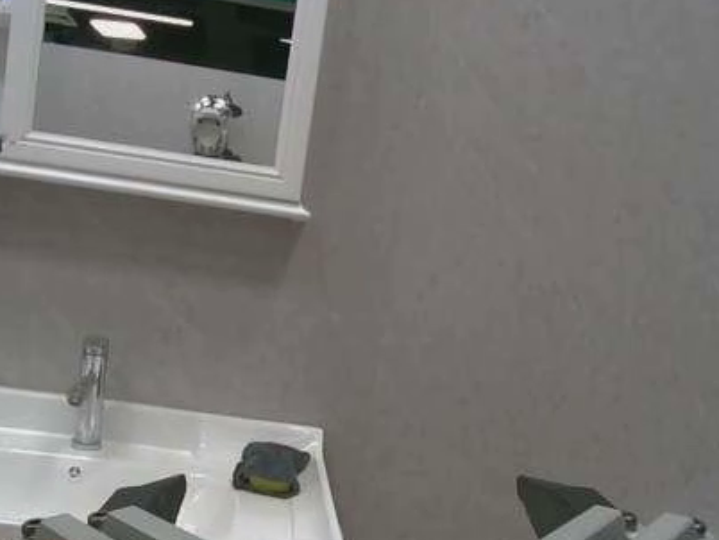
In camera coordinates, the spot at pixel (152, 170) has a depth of 103.6 cm.
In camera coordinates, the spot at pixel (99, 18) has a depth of 104.5 cm.
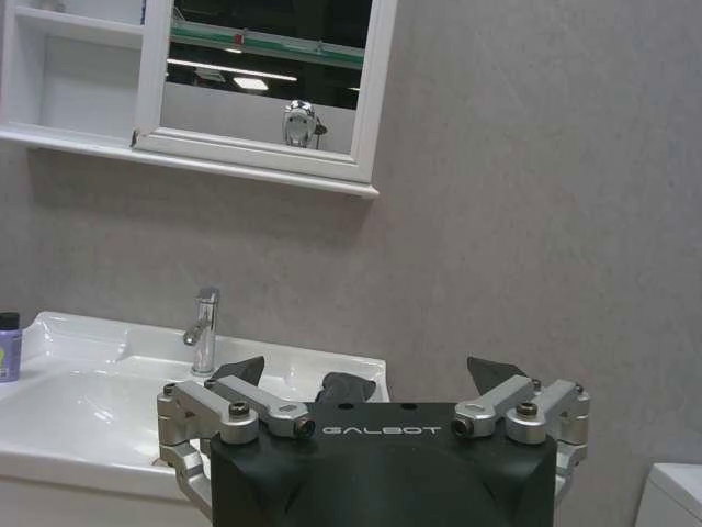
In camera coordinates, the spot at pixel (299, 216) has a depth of 90.4 cm.
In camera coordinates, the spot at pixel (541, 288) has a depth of 90.9 cm.
